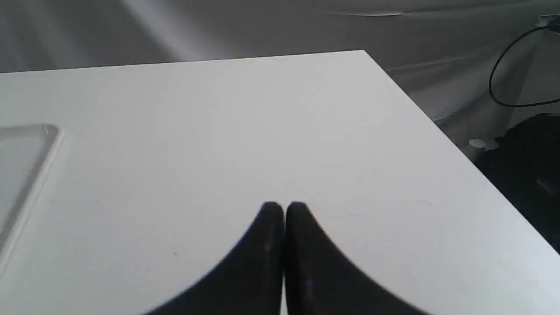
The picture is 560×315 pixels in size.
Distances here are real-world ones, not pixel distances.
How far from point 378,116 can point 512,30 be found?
94.2 centimetres

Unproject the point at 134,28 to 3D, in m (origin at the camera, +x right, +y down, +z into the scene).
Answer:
(-0.405, -0.286, 1.084)

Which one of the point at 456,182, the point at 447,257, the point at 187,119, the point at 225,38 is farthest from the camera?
the point at 225,38

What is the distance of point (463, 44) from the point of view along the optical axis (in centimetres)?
122.6

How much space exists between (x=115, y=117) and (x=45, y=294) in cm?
25.0

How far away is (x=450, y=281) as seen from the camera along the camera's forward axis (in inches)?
12.29

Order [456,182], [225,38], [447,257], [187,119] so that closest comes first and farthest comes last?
1. [447,257]
2. [456,182]
3. [187,119]
4. [225,38]

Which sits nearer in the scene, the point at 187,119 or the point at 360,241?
the point at 360,241

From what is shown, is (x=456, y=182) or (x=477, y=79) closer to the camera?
(x=456, y=182)

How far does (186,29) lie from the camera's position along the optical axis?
110.0 cm

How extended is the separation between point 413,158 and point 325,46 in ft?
2.589

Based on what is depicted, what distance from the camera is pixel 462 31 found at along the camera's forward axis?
3.932ft

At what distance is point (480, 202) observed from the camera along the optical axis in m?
0.385

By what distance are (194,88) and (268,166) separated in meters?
0.211

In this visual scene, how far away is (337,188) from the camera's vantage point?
1.315 feet

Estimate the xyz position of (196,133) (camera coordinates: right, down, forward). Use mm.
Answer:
(-105, 0, 480)

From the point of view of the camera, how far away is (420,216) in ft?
1.212

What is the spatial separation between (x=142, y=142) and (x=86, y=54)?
794 mm

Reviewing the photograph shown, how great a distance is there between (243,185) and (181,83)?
0.816 feet

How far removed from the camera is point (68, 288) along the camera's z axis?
0.999 feet

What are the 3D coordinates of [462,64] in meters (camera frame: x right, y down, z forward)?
(0.563, -0.221, 1.265)

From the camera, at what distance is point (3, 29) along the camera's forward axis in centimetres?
106.0

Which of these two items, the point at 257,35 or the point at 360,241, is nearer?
the point at 360,241
